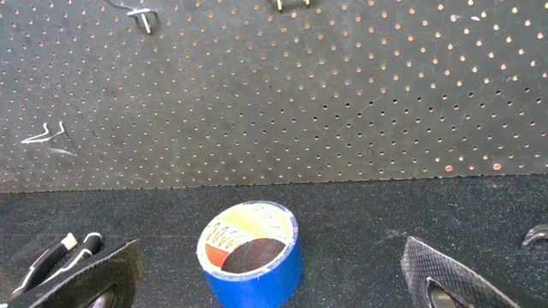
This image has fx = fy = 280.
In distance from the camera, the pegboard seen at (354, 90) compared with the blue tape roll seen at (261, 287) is farther.
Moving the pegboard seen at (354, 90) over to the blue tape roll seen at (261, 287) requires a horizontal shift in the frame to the left.
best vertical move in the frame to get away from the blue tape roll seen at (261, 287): up
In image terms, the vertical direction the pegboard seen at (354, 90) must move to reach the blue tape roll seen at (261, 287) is down.
